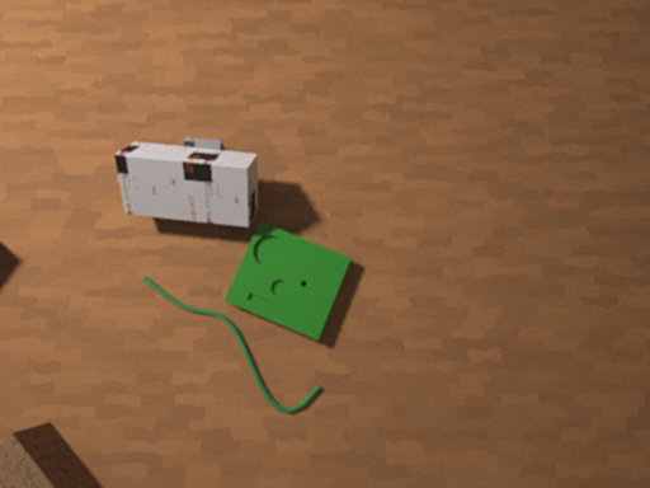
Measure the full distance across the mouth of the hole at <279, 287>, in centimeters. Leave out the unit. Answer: 2
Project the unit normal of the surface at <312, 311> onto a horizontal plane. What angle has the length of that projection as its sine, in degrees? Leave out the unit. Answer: 0
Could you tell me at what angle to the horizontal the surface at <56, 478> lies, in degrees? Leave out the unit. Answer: 89
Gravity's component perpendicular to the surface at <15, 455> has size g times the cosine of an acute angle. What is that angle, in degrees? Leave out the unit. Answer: 0
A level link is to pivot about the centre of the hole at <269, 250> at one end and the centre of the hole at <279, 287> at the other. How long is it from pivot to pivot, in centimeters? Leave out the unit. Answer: 5
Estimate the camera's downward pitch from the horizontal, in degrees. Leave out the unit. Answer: 77
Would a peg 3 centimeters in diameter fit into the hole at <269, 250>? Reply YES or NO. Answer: YES
